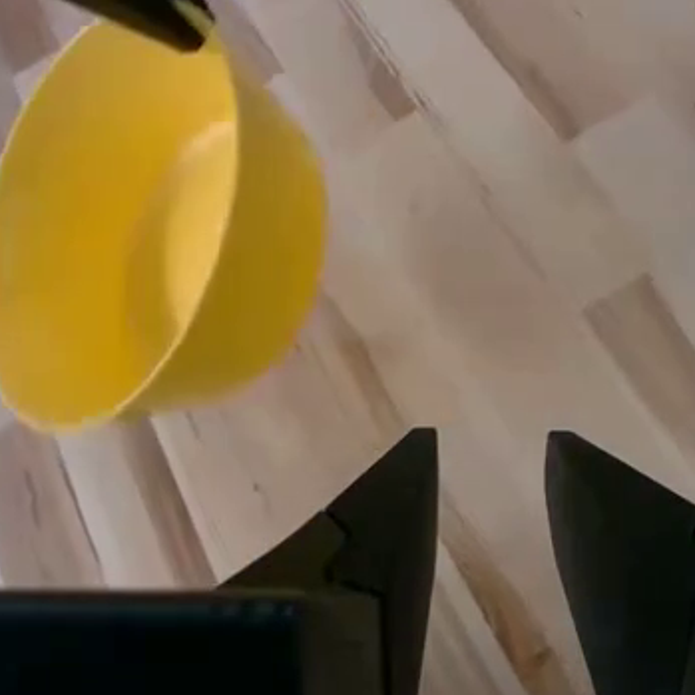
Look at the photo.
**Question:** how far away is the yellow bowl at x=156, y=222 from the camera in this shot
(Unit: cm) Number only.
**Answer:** 21.6

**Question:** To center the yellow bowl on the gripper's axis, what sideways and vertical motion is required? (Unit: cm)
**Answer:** 10.5 left, then 2.5 up

